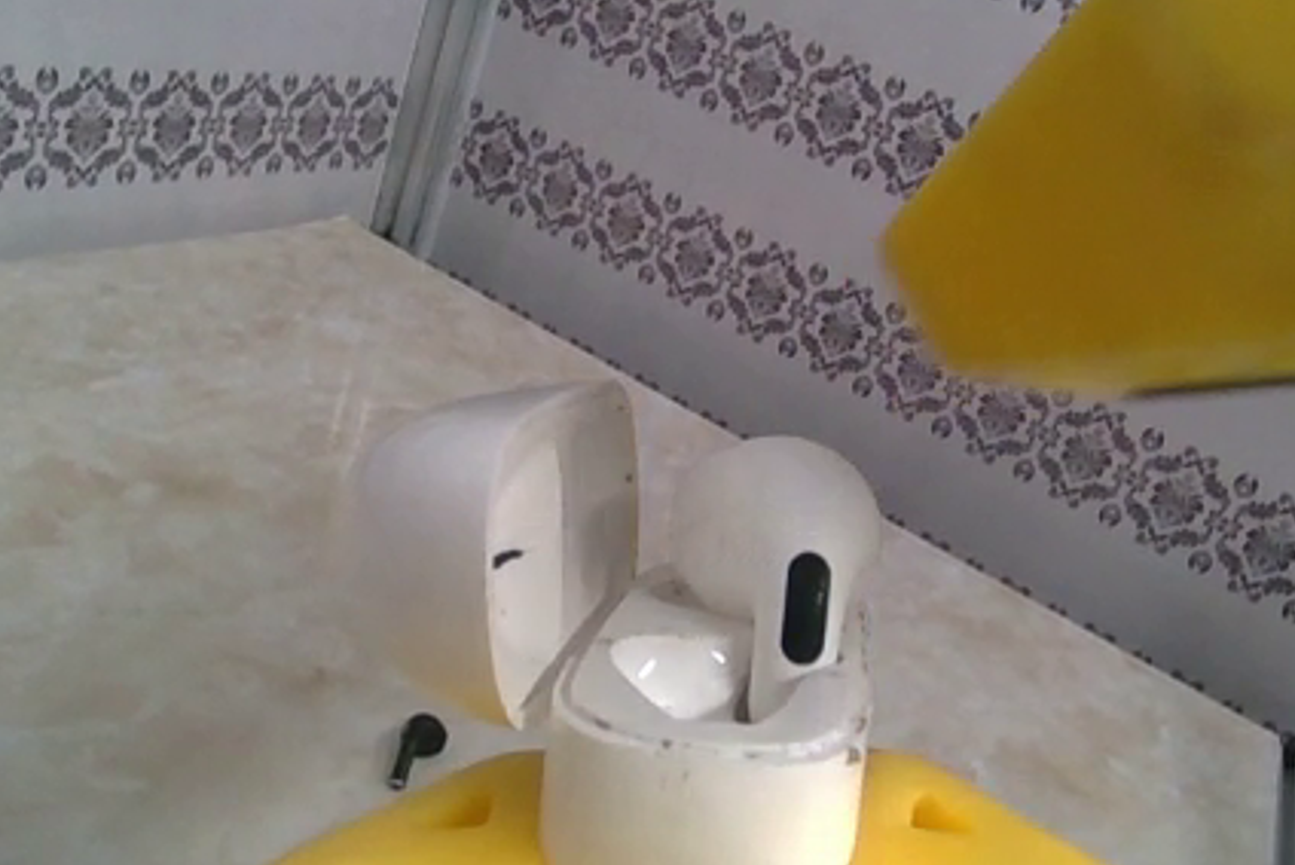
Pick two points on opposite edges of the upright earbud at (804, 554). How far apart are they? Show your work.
Real span ≈ 1.5 cm
Endpoints: (703, 604), (879, 518)
Apparent span = √((879 - 703)² + (604 - 518)²) = 196 px
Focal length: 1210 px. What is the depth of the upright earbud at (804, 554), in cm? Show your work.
Distance = focal length · real span / apparent span = 1210 · 1.5 / 196 = 9.3 cm
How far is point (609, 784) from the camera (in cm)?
7.0
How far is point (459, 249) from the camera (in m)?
0.946
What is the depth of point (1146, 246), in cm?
10.5
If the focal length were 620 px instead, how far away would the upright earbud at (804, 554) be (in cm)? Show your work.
Distance = focal length · real span / apparent span = 620 · 1.5 / 196 = 4.7 cm
